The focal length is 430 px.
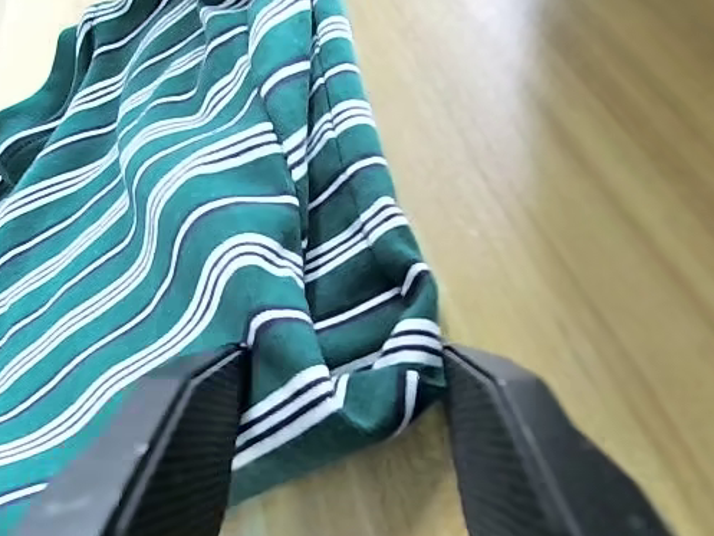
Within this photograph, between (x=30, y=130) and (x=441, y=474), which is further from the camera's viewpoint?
(x=30, y=130)

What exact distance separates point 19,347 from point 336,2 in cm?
15.6

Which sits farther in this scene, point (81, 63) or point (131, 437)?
point (81, 63)

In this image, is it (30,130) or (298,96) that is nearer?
(298,96)

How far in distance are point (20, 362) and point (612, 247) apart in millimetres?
175

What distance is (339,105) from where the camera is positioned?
0.126 metres

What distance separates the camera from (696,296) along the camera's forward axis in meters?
0.082

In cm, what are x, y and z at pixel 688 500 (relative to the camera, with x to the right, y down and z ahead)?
(5.6, 3.9, 7.3)

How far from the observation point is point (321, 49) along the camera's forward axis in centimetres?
13.6

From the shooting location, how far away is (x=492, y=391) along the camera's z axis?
0.225 ft

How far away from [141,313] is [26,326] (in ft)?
0.196

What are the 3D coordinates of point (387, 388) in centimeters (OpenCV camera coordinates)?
(0.6, 2.4, 8.5)

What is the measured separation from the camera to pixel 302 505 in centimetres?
9.8

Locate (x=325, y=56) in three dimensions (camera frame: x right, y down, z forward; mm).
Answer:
(-10, -62, 135)

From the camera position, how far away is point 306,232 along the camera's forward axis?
0.365 feet

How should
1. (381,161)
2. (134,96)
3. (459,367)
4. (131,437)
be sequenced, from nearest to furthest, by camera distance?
(131,437), (459,367), (381,161), (134,96)

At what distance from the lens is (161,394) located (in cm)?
6.7

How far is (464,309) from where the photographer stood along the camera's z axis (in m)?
0.097

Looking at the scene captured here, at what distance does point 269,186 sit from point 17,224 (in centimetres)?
13.2

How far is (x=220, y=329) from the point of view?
3.98 inches

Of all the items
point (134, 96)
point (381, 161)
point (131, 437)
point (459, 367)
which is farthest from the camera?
point (134, 96)
